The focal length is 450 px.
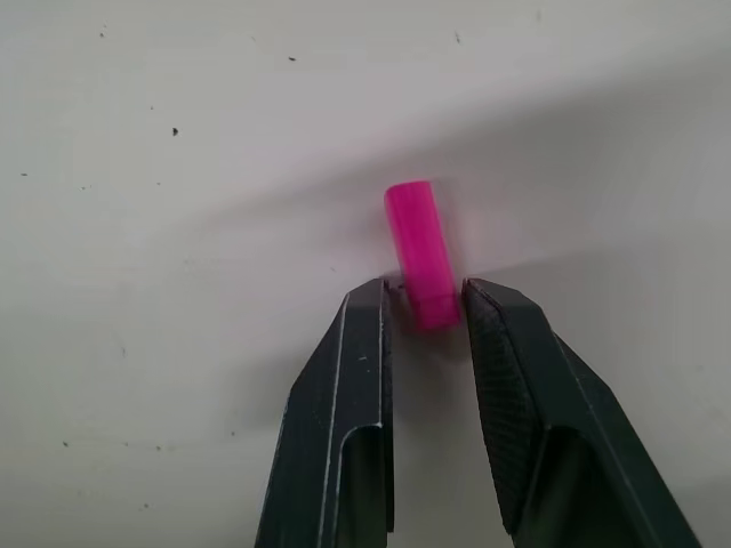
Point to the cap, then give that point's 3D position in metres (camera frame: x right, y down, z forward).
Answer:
(417, 246), at (0.012, -0.006, 0.092)

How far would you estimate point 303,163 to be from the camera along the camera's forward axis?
4.13 inches

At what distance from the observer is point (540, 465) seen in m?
0.061

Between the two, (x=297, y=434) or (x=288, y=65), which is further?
(x=288, y=65)

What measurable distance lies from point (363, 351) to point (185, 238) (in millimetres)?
58

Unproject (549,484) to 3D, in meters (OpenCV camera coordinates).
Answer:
(0.026, 0.029, 0.062)

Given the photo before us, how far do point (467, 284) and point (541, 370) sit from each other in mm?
29

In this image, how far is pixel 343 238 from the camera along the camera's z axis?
0.339 feet

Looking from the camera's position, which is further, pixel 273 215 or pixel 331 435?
pixel 273 215

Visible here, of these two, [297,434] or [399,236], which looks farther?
[399,236]

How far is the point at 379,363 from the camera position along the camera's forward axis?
67mm

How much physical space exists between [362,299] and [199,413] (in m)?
0.050

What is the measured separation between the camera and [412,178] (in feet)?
0.341

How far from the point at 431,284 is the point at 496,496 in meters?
0.040

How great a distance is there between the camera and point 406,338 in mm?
100

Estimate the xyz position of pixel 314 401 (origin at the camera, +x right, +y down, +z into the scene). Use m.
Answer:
(-0.006, 0.018, 0.064)

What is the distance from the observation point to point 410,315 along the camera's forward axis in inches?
3.96

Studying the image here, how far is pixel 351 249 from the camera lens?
0.103 meters
